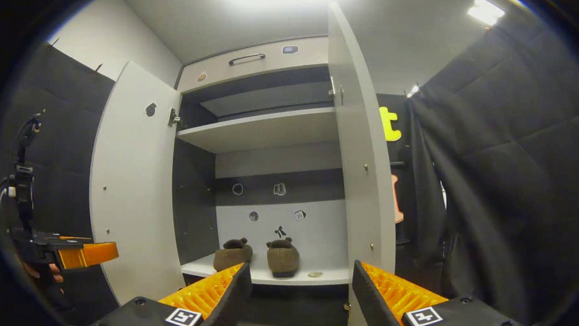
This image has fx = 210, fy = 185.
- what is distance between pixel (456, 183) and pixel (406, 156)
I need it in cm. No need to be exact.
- 38 cm
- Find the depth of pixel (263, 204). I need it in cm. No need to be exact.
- 74 cm
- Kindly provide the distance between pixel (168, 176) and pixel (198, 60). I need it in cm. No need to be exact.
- 46 cm
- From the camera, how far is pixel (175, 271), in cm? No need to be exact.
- 42 cm
